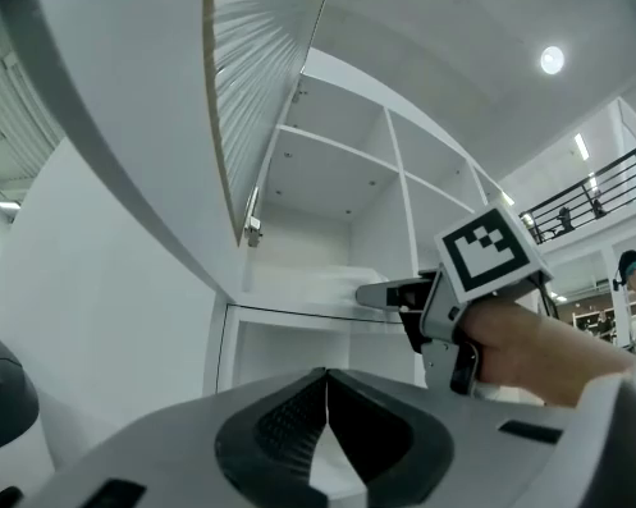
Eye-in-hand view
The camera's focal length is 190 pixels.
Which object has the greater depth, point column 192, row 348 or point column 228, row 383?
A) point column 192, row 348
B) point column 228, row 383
A) point column 192, row 348
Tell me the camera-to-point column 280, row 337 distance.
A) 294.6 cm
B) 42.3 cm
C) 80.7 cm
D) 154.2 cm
B) 42.3 cm
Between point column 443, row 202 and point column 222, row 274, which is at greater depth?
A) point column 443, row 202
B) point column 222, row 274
A) point column 443, row 202
